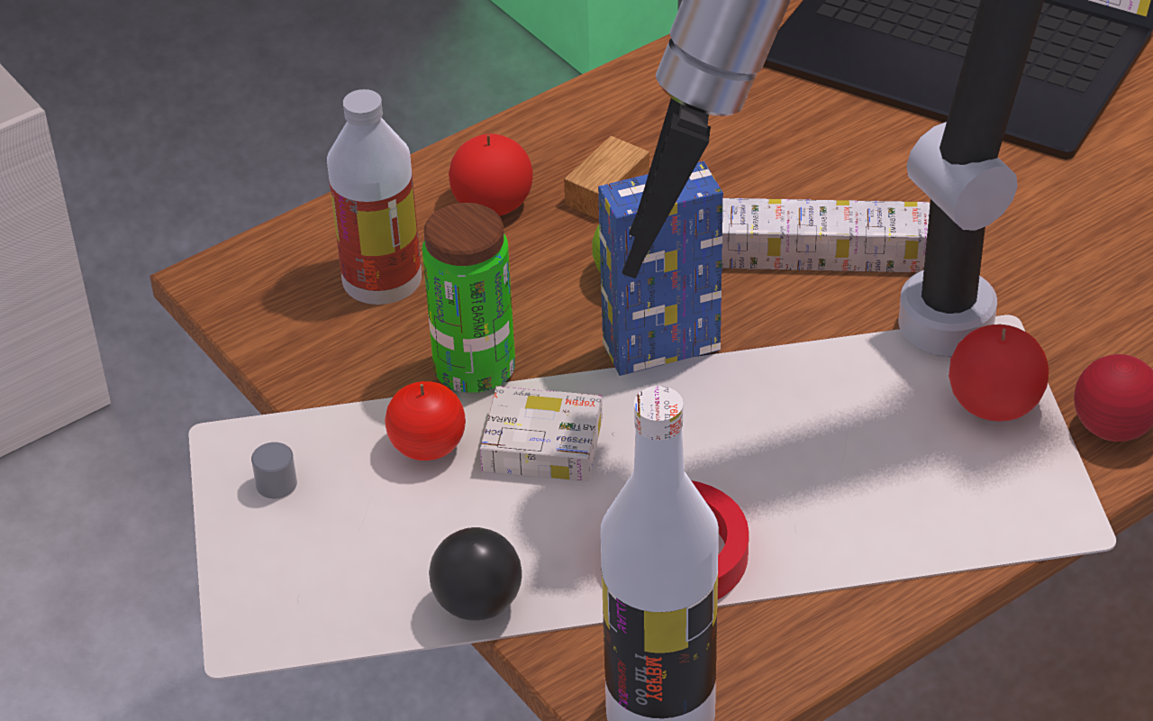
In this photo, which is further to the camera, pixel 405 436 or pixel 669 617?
pixel 405 436

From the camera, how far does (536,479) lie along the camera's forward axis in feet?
6.065

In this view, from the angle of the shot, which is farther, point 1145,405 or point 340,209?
point 340,209

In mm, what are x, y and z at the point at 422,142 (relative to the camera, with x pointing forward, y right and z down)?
(3240, -205, -291)

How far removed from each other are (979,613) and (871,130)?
0.547 meters

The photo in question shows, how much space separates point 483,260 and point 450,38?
64.25 inches

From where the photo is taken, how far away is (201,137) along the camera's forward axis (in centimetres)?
326.2

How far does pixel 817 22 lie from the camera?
2.245 meters

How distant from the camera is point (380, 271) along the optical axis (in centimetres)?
197.5

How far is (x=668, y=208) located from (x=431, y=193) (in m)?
0.489

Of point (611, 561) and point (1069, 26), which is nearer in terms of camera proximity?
point (611, 561)

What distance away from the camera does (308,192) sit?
3.171m

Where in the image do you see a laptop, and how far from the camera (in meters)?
(931, 50), 2.209 meters

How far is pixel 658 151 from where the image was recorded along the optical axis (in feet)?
5.638

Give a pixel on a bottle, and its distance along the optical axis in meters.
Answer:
(373, 205), 1.926 meters

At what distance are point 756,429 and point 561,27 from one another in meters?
1.539

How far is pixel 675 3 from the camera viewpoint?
3338 mm

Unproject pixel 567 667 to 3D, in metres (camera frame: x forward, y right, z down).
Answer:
(1.718, -0.006, 0.217)

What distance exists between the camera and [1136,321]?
6.429ft
